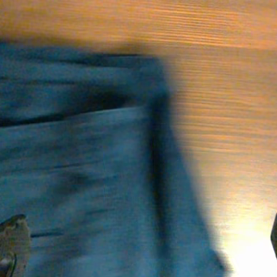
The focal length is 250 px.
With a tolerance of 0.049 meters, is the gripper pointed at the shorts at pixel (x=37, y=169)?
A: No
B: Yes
A
